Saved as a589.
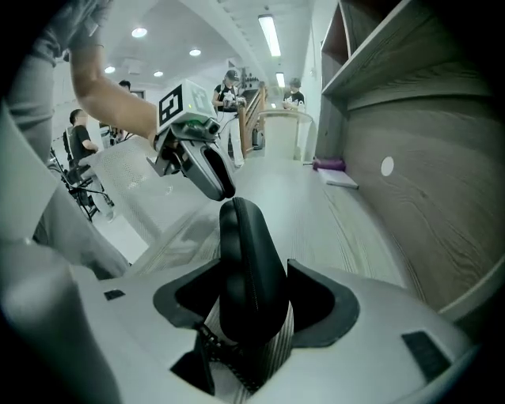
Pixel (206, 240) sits 0.184 m from the camera.
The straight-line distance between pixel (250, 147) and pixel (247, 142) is 0.199 m.
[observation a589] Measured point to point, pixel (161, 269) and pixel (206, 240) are 0.081 m apart.
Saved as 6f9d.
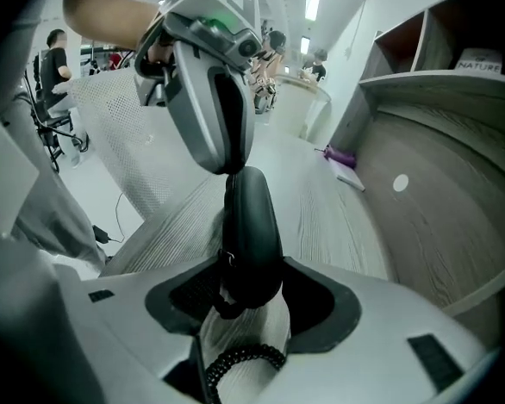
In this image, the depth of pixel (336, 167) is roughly 0.422 m.
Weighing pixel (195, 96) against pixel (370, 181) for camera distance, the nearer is pixel (195, 96).
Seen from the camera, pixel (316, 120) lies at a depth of 1.304 m.
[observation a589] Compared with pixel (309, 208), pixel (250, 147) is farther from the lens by 2.910 m.
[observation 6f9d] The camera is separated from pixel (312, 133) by 1.342 m.
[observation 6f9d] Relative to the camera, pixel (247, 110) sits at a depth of 0.114 m.
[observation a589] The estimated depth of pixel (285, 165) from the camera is 0.529 m.
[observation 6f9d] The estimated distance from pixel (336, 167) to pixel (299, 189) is 0.270 m.
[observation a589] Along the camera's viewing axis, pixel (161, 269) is 0.133 m out.
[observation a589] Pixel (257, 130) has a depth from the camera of 3.328 m.
